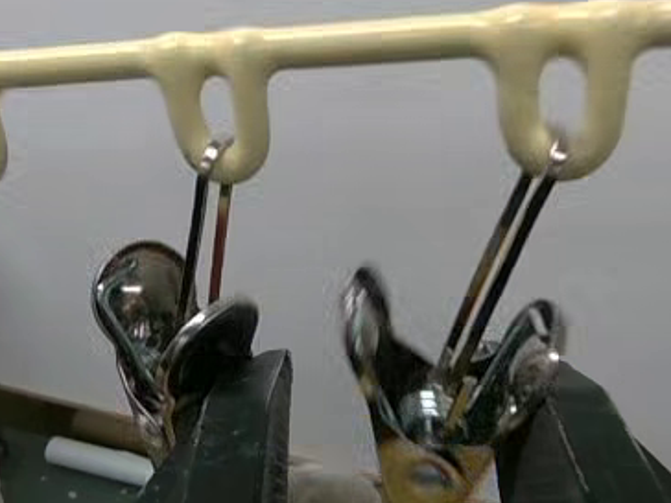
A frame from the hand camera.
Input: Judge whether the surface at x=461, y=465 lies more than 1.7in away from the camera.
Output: yes
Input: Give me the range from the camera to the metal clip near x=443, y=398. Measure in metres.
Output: 0.089m
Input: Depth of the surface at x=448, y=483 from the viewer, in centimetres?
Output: 9.5cm
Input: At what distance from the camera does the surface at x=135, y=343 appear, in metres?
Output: 0.096m
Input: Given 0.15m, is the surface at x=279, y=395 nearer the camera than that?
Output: yes
